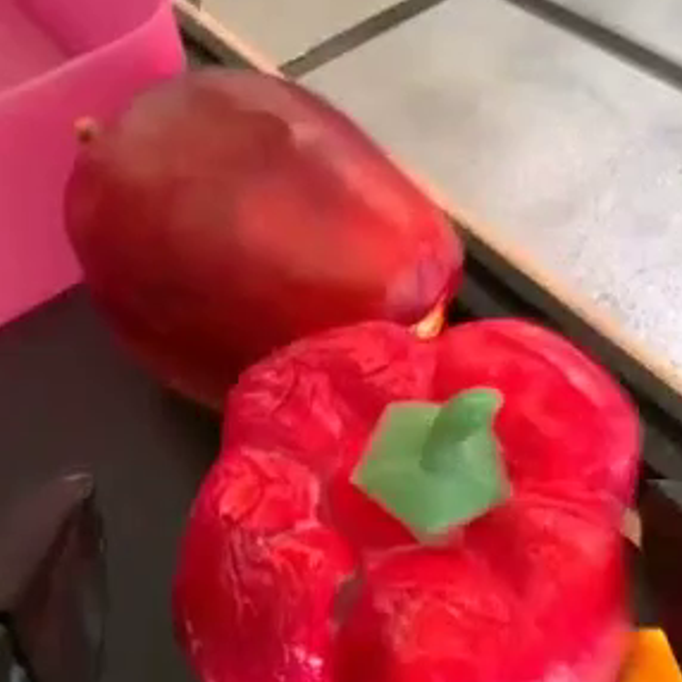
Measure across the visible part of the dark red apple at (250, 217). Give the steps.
True size ≈ 7.5 cm
Edges: (87, 286), (390, 159)
Size in the image = sqrt((390 - 87)^2 + (286 - 159)^2) = 329 px
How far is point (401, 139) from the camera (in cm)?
154.7
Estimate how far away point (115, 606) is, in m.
0.175
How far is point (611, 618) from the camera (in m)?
0.098
